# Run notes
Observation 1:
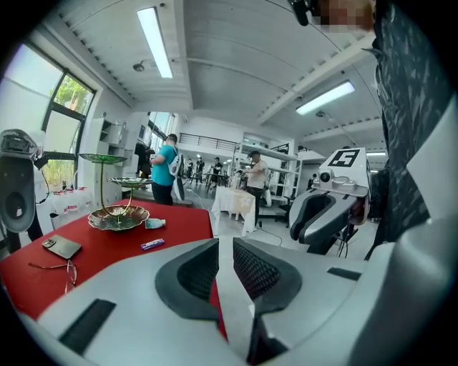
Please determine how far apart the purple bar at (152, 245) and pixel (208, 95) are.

~10.0 feet

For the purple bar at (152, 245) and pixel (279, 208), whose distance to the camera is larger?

Pixel (279, 208)

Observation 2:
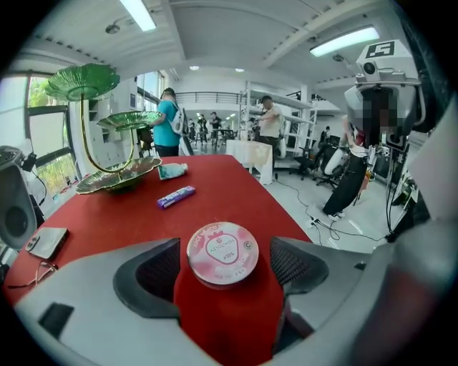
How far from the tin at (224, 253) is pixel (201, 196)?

~0.5 feet

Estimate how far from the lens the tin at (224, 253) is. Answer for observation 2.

~0.3 feet

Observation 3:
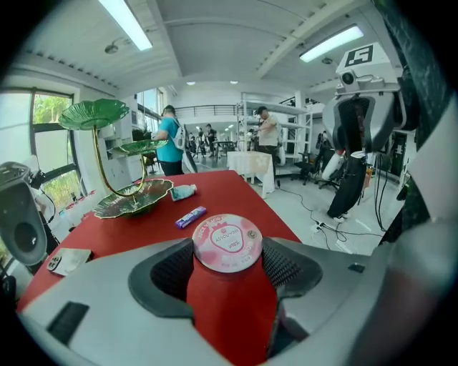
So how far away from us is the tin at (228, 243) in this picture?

~0.3 feet

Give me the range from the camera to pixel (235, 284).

~0.4 feet

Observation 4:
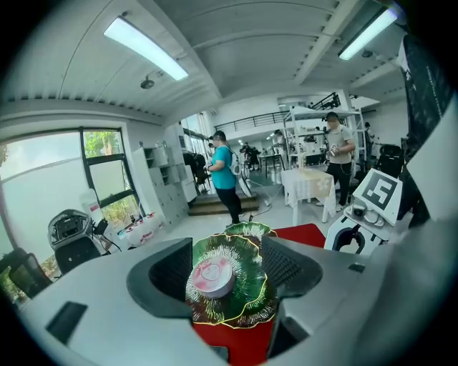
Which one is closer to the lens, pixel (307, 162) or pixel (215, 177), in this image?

Pixel (215, 177)

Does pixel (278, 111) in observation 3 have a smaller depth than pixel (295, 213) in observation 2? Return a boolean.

False

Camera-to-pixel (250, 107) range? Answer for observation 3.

~7.4 feet

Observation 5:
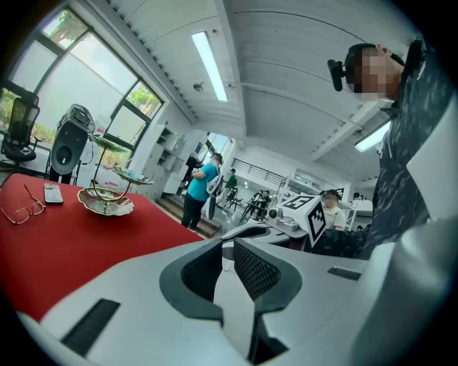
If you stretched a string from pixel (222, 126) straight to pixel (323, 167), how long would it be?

~10.5 feet

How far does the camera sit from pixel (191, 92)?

~7.1 feet

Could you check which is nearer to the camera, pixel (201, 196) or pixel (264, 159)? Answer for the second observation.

Pixel (201, 196)

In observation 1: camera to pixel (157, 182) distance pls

~5.4 feet

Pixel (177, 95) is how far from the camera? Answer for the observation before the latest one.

~6.5 feet

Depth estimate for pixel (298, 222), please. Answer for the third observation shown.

~4.1 feet

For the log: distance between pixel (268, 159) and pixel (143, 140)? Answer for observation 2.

~11.5 feet

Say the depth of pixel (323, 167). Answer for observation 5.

~7.9 feet

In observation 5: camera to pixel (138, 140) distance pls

~7.3 feet

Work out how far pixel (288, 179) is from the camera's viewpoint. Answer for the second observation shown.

~7.5 feet

